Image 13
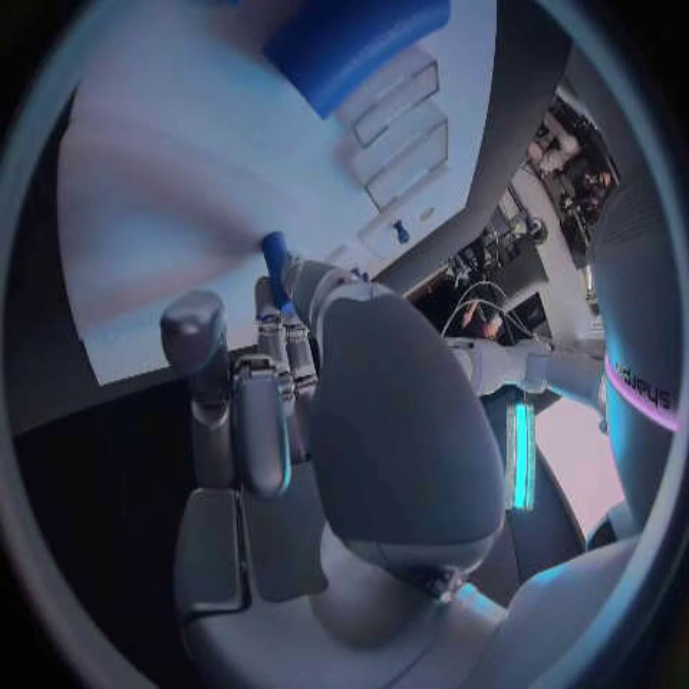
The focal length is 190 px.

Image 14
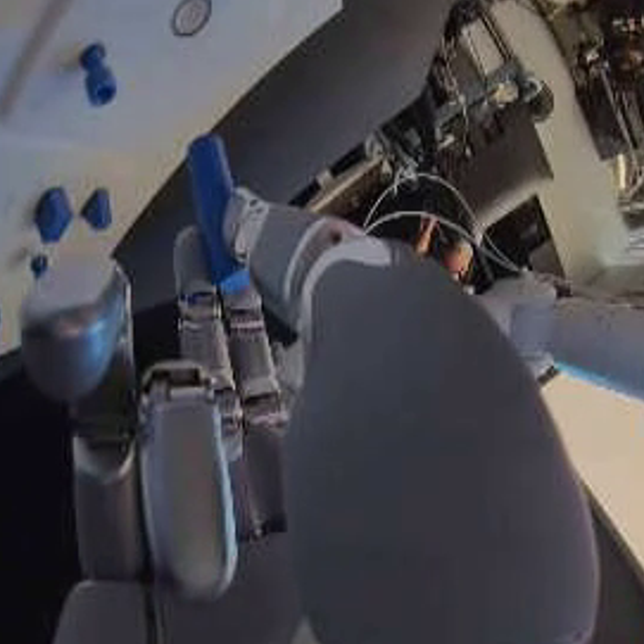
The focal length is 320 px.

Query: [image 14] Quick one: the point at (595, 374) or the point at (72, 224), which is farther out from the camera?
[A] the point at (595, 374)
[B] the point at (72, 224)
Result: [A]
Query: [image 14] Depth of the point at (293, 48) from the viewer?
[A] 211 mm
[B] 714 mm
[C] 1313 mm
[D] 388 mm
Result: [A]
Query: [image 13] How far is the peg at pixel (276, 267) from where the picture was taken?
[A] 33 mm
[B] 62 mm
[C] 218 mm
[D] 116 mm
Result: [D]
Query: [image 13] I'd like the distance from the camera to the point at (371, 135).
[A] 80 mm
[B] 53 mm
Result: [A]
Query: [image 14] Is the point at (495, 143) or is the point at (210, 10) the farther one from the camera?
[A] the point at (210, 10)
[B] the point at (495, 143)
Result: [B]
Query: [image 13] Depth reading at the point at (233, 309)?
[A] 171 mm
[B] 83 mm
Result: [A]
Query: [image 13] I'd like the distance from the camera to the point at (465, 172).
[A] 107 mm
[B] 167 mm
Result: [B]
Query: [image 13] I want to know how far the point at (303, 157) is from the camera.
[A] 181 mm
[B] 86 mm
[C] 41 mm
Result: [B]
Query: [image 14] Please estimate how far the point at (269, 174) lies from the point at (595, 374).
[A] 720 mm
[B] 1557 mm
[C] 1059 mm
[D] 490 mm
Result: [D]
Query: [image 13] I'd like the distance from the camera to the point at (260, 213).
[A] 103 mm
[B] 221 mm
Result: [A]
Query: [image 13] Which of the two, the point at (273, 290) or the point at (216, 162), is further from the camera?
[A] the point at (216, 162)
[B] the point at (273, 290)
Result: [B]
